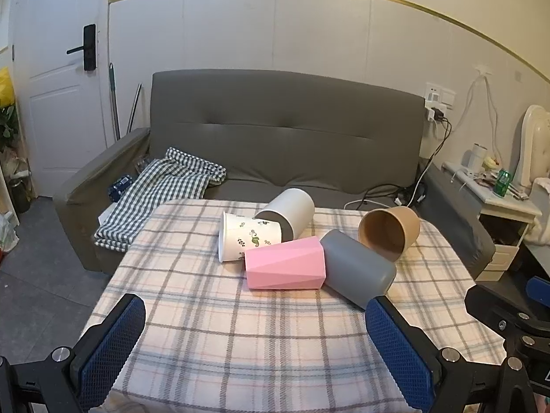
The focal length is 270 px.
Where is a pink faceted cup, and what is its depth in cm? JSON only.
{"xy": [284, 263], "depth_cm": 31.5}
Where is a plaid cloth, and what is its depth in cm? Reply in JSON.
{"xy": [221, 342], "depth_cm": 27.2}
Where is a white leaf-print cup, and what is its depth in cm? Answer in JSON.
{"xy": [249, 236], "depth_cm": 35.5}
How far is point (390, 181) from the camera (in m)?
1.011
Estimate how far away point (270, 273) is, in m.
0.315
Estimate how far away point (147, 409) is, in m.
0.230
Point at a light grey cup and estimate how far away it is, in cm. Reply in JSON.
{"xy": [289, 211], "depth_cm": 39.1}
